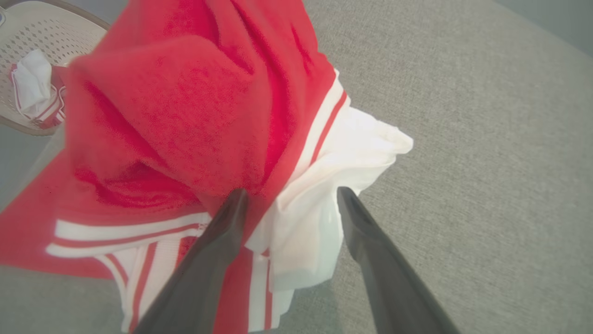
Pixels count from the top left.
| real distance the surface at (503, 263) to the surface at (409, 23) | 192mm |
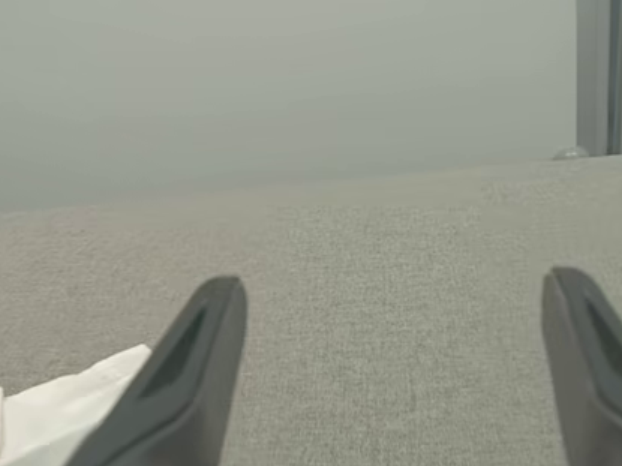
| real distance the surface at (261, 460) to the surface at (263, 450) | 4mm |
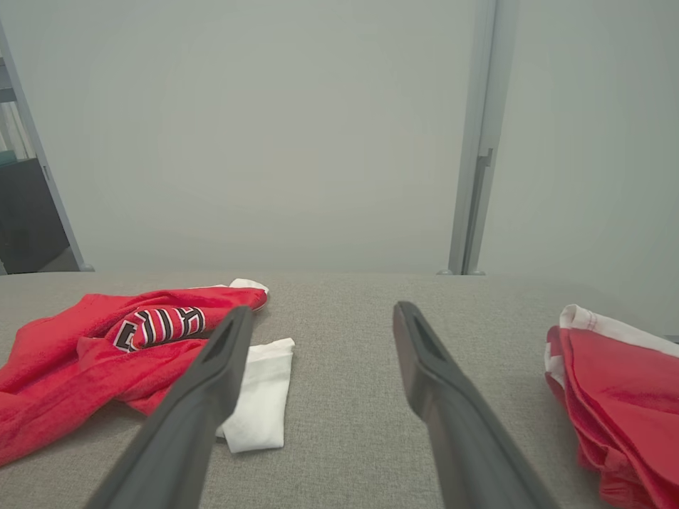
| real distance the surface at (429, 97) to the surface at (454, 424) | 723mm |
